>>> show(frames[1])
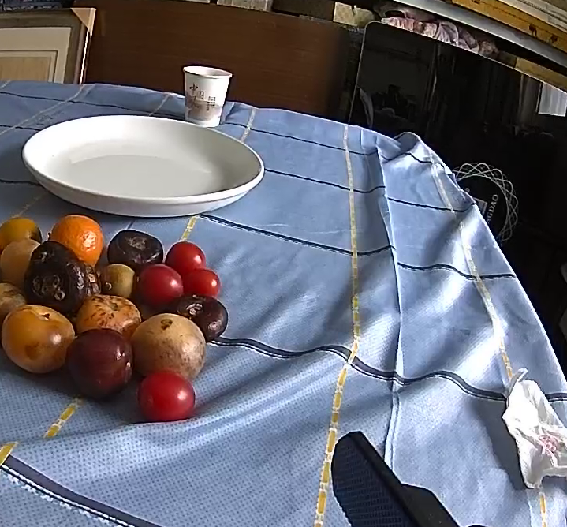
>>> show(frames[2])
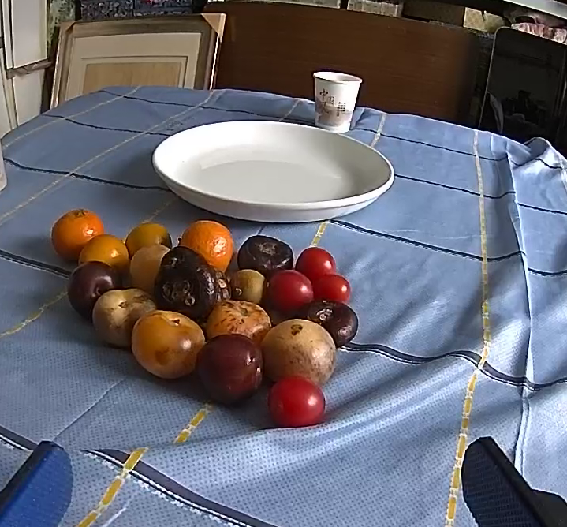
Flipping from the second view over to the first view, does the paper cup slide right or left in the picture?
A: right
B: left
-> B
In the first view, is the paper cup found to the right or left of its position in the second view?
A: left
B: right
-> A
